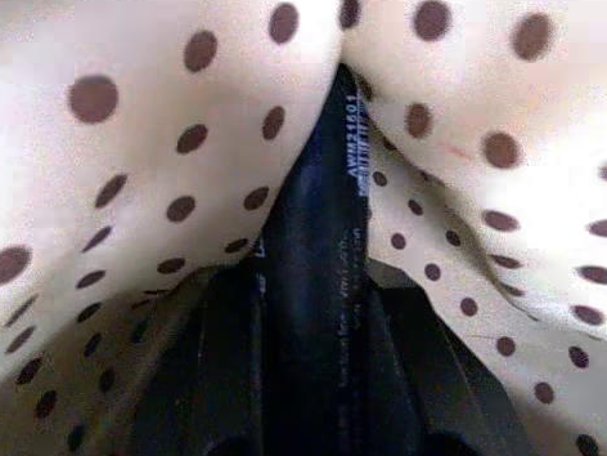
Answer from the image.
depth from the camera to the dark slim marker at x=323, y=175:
7.5 cm.
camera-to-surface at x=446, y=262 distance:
10.6 cm.
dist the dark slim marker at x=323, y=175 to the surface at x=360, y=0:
2.4 cm.
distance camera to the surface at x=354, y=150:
7.8 cm.
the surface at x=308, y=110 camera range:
7.0 cm.
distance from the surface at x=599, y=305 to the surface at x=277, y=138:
5.5 cm.
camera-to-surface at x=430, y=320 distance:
7.2 cm.
